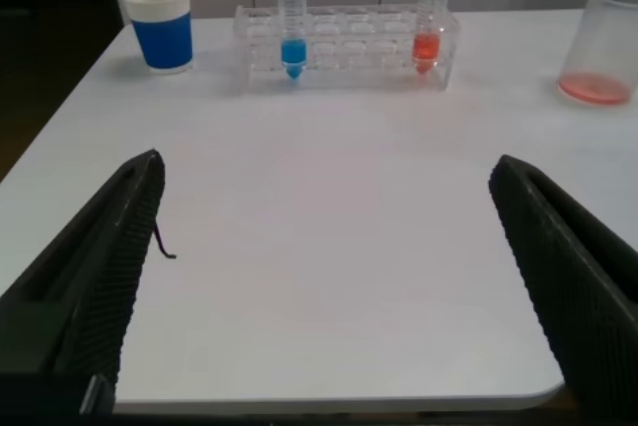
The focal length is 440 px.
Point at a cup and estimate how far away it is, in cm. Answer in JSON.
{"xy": [155, 0], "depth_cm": 52.1}
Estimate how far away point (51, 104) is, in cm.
200.6
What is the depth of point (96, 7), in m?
2.916
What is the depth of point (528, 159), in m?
0.392
